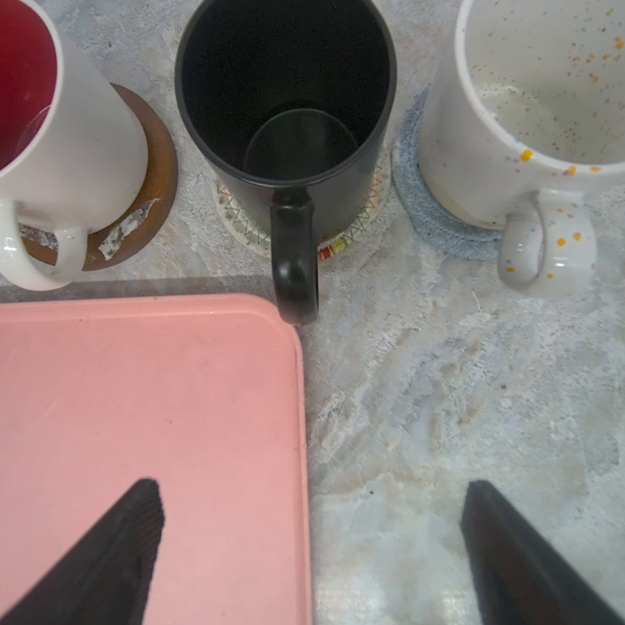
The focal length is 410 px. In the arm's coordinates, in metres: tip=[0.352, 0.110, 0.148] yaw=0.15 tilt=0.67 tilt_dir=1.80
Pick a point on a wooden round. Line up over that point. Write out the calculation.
Wooden round: at (156, 170)
Going straight down, the gripper lands at: (333, 419)
Offset right in the picture: about -0.108 m
Offset up in the picture: about 0.136 m
Picture right, in the arm's axes = (cos(yaw), sin(yaw)) = (cos(0.15), sin(0.15)) = (0.989, 0.149)
Picture up, in the arm's axes = (-sin(yaw), cos(yaw)) = (-0.149, 0.989)
Move = offset right * picture right + offset up * picture up = -0.108 * (0.989, 0.149) + 0.136 * (-0.149, 0.989) = (-0.127, 0.118) m
Target = tip + move = (0.352, 0.110) + (-0.127, 0.118) = (0.225, 0.228) m
Distance to move = sqrt((-0.127)^2 + 0.118^2) = 0.173 m
Already lined up (within 0.02 m)? 0.173 >= 0.02, so no
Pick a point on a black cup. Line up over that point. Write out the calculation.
Black cup: at (284, 80)
Going straight down, the gripper lands at: (333, 419)
Offset right in the picture: about -0.026 m
Offset up in the picture: about 0.166 m
Picture right, in the arm's axes = (cos(yaw), sin(yaw)) = (cos(0.15), sin(0.15)) = (0.989, 0.149)
Picture up, in the arm's axes = (-sin(yaw), cos(yaw)) = (-0.149, 0.989)
Move = offset right * picture right + offset up * picture up = -0.026 * (0.989, 0.149) + 0.166 * (-0.149, 0.989) = (-0.050, 0.160) m
Target = tip + move = (0.352, 0.110) + (-0.050, 0.160) = (0.302, 0.270) m
Distance to move = sqrt((-0.050)^2 + 0.160^2) = 0.168 m
Already lined up (within 0.02 m)? 0.168 >= 0.02, so no
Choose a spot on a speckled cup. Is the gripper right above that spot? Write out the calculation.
Speckled cup: at (573, 68)
Going straight down, the gripper lands at: (333, 419)
Offset right in the picture: about 0.119 m
Offset up in the picture: about 0.163 m
Picture right, in the arm's axes = (cos(yaw), sin(yaw)) = (cos(0.15), sin(0.15)) = (0.989, 0.149)
Picture up, in the arm's axes = (-sin(yaw), cos(yaw)) = (-0.149, 0.989)
Move = offset right * picture right + offset up * picture up = 0.119 * (0.989, 0.149) + 0.163 * (-0.149, 0.989) = (0.093, 0.179) m
Target = tip + move = (0.352, 0.110) + (0.093, 0.179) = (0.445, 0.289) m
Distance to move = sqrt(0.093^2 + 0.179^2) = 0.202 m
Lined up (within 0.02 m)? 0.202 >= 0.02, so no
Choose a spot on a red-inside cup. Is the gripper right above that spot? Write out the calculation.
Red-inside cup: at (11, 111)
Going straight down, the gripper lands at: (333, 419)
Offset right in the picture: about -0.181 m
Offset up in the picture: about 0.158 m
Picture right, in the arm's axes = (cos(yaw), sin(yaw)) = (cos(0.15), sin(0.15)) = (0.989, 0.149)
Picture up, in the arm's axes = (-sin(yaw), cos(yaw)) = (-0.149, 0.989)
Move = offset right * picture right + offset up * picture up = -0.181 * (0.989, 0.149) + 0.158 * (-0.149, 0.989) = (-0.203, 0.129) m
Target = tip + move = (0.352, 0.110) + (-0.203, 0.129) = (0.149, 0.239) m
Distance to move = sqrt((-0.203)^2 + 0.129^2) = 0.241 m
Lined up (within 0.02 m)? 0.241 >= 0.02, so no
